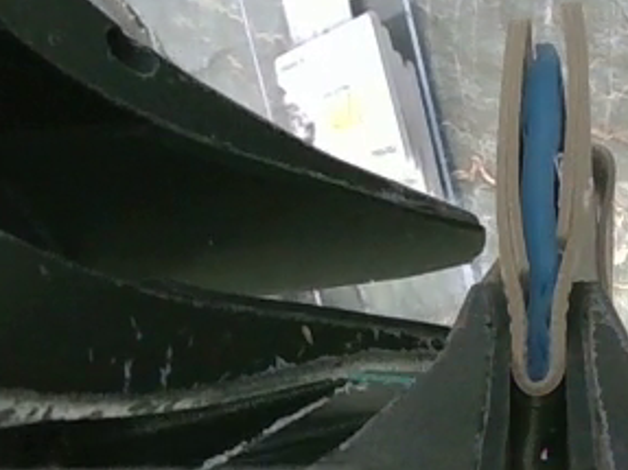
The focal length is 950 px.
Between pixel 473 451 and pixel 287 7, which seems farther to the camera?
pixel 287 7

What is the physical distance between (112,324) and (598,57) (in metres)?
0.179

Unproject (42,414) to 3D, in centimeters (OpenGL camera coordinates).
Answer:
(-2.9, -2.0, -11.6)

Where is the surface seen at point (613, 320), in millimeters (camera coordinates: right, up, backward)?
(39, -11, -120)

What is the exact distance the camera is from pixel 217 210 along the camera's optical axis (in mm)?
171

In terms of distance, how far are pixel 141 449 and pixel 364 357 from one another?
0.035m

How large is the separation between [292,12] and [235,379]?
0.287 meters

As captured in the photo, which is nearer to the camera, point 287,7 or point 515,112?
point 515,112

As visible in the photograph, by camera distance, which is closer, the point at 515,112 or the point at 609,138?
the point at 515,112

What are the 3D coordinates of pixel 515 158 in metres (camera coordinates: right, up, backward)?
(0.029, 0.011, -0.135)

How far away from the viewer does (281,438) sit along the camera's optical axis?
0.158m

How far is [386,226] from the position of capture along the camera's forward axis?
0.594 ft

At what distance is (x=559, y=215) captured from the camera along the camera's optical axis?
0.417 feet

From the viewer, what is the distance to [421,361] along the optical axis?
161 mm

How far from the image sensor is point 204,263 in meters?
0.184

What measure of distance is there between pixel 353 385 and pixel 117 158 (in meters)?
0.052

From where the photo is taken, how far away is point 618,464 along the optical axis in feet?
0.248

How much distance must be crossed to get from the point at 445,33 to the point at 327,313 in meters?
0.192

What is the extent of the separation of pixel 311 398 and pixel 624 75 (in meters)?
0.143

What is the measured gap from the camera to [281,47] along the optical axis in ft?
1.441

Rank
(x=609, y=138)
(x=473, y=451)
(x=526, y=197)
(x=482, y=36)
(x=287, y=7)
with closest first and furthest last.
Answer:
(x=473, y=451), (x=526, y=197), (x=609, y=138), (x=482, y=36), (x=287, y=7)

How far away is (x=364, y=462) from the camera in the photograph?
8.2 centimetres

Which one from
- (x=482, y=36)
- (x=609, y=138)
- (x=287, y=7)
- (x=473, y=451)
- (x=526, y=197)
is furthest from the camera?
(x=287, y=7)
